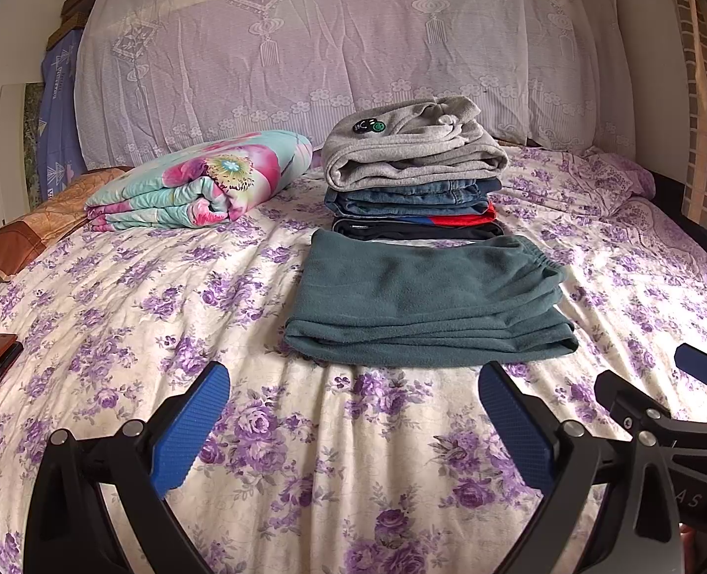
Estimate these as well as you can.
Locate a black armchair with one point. I can't spot any black armchair.
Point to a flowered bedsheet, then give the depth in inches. x=306, y=450, 6.0 inches
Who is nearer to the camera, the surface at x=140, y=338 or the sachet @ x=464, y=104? I don't see any sachet in this image.
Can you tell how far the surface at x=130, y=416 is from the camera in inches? 5.9 inches
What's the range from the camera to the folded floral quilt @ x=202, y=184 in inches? 16.6 inches
